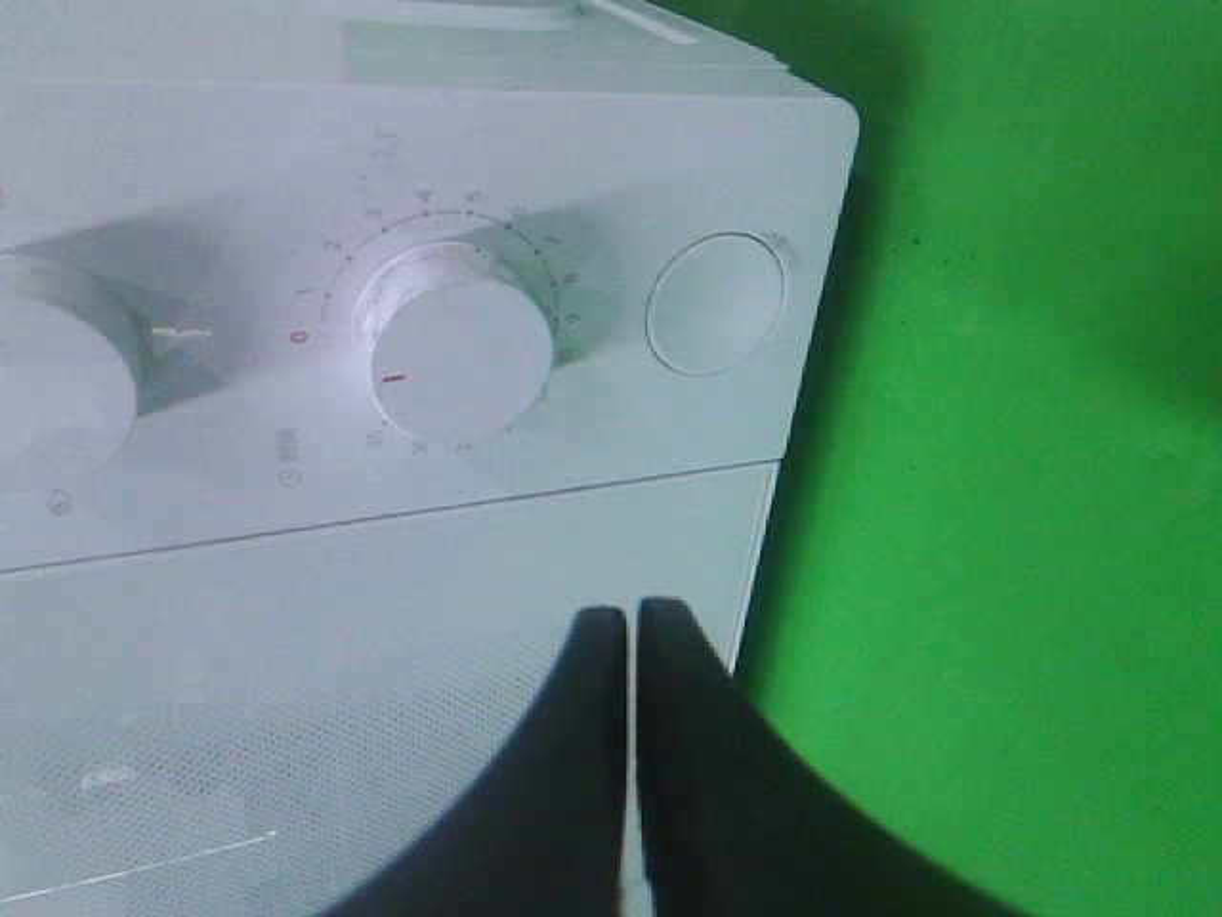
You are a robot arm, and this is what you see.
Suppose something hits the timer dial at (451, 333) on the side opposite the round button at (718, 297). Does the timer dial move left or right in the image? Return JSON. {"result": "right"}
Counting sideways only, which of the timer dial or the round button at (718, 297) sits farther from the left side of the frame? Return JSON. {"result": "the round button"}
